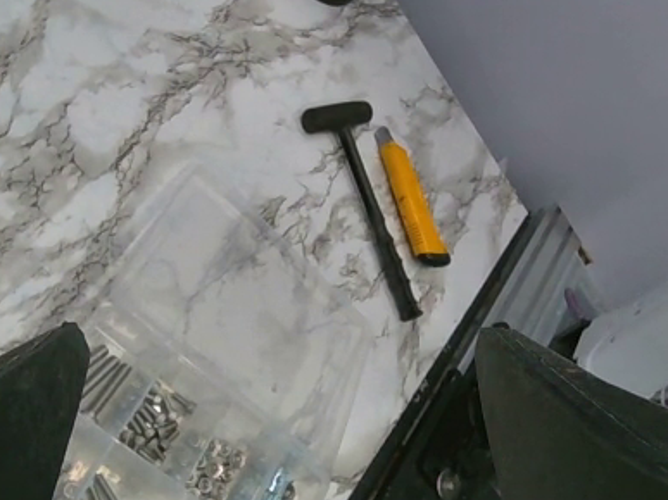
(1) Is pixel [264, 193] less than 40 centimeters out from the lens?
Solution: Nope
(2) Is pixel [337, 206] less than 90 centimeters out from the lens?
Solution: Yep
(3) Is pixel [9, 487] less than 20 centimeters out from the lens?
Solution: Yep
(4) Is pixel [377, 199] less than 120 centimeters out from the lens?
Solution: Yep
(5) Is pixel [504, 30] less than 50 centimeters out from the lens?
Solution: Nope
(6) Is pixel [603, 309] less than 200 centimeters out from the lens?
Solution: Yep
